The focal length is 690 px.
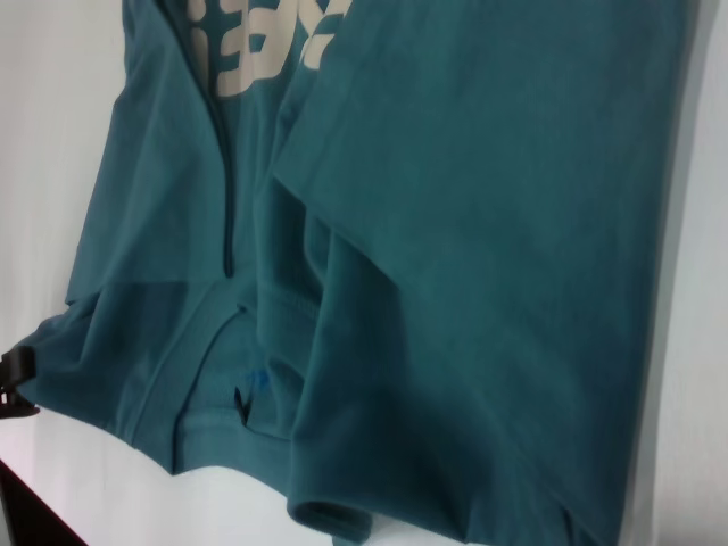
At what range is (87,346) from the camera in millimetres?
423

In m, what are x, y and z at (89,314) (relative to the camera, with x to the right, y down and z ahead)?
(-0.176, 0.024, 0.434)

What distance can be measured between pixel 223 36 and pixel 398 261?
0.185 m

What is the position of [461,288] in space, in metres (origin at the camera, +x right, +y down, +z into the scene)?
(0.031, 0.004, 0.237)

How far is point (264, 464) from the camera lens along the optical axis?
331 mm

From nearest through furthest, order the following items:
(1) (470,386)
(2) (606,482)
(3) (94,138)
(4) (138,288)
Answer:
(2) (606,482) → (1) (470,386) → (4) (138,288) → (3) (94,138)

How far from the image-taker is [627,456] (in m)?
0.200

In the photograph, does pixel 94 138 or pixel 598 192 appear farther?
pixel 94 138

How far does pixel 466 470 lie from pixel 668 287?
9.2 centimetres

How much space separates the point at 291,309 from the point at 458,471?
10.3 cm

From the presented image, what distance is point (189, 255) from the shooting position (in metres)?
0.377

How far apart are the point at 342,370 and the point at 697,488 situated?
129mm

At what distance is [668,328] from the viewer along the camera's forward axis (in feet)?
0.639

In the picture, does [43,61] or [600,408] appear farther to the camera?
[43,61]

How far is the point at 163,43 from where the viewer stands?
0.388 m

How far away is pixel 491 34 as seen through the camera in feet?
0.752

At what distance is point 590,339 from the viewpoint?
0.204 metres

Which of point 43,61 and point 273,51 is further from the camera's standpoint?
point 43,61

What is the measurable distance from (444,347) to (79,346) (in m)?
0.282

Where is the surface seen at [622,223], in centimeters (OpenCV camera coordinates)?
(7.2, -1.5, 19.9)

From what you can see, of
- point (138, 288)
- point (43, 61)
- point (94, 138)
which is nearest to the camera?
point (138, 288)

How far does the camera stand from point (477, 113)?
0.233 m
